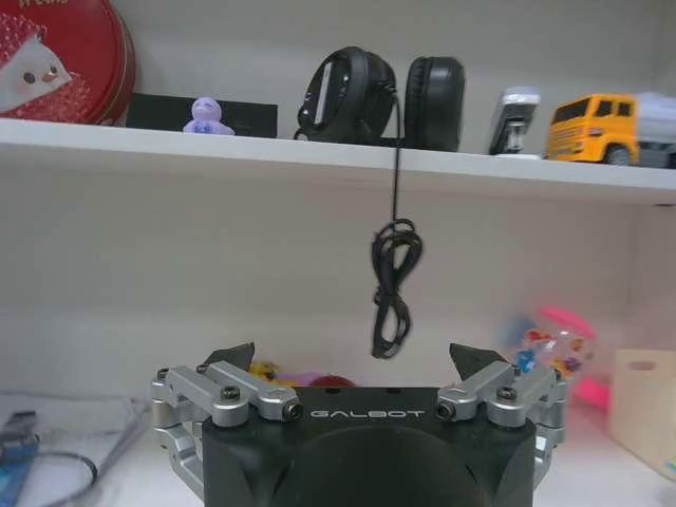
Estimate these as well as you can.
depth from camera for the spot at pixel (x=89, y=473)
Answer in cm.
39.9 cm
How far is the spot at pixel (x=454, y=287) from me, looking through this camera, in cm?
61.8 cm
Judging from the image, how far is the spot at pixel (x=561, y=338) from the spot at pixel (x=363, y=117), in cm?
41.5 cm
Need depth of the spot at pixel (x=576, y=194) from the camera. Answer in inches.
19.9 in
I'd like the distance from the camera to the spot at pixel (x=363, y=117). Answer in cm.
35.9 cm
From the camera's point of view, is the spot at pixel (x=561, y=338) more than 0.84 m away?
no
